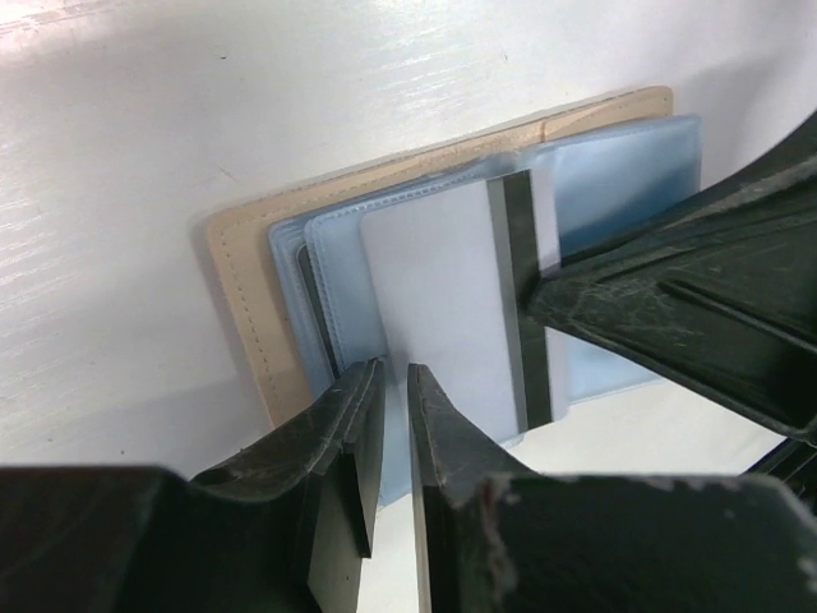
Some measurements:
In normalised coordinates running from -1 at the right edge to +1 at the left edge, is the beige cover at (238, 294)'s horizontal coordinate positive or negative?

positive

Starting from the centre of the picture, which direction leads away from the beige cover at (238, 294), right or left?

right

